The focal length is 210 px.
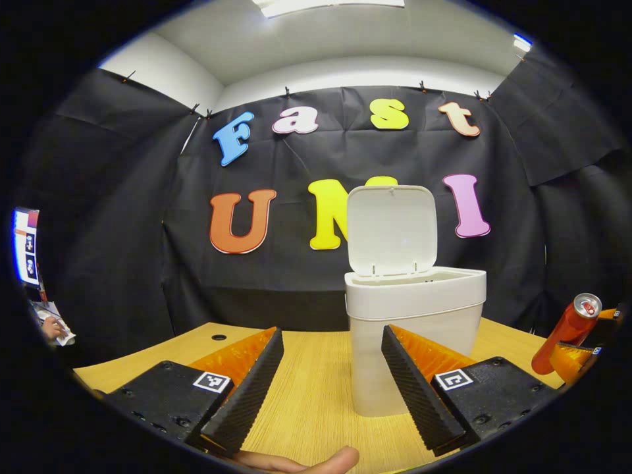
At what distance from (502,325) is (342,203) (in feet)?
2.500

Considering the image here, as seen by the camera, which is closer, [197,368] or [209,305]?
[197,368]

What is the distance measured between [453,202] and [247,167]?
33.84 inches

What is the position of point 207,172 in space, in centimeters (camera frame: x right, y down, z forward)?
(-48.9, -32.4, 81.3)

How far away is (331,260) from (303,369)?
0.422 metres

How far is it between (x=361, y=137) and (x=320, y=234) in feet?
1.651

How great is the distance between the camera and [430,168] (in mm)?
724

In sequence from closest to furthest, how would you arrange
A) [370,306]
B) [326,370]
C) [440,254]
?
1. [370,306]
2. [326,370]
3. [440,254]

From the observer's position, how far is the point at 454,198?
68.0cm

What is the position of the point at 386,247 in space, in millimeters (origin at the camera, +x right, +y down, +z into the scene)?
(135, 22, 389)

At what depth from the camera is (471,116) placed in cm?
69.6

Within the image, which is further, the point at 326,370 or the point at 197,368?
the point at 326,370

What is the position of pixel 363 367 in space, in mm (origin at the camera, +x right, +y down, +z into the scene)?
(55, 186, 213)

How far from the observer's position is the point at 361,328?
0.210 metres

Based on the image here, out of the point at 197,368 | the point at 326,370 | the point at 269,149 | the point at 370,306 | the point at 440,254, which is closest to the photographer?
the point at 197,368

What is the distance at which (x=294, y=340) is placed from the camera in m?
0.593

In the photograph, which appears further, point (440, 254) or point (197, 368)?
point (440, 254)

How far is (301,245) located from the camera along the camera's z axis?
2.466ft

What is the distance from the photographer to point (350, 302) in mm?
223

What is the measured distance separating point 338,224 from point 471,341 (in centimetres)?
60.9

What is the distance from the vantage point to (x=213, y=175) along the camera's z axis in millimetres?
813

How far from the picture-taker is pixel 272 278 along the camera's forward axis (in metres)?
0.730

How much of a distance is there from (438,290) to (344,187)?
0.638 m
